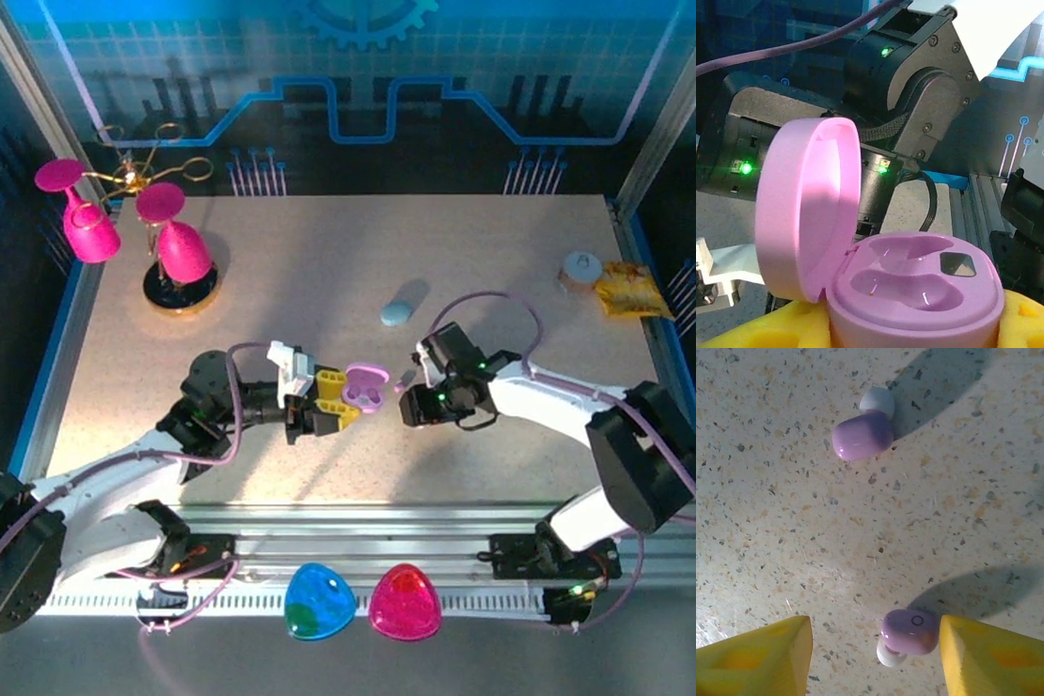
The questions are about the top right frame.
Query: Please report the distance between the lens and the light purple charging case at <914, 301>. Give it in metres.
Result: The camera is 0.078 m from the light purple charging case at <914, 301>.
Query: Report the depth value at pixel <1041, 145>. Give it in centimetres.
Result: Depth: 36.8 cm.
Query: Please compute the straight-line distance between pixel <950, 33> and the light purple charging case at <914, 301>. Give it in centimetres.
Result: Estimated: 17.5 cm.
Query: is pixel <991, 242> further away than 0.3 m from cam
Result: yes
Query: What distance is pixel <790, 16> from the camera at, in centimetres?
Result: 66.9 cm or so.
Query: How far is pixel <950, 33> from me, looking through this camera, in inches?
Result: Roughly 8.3 in from the viewpoint.
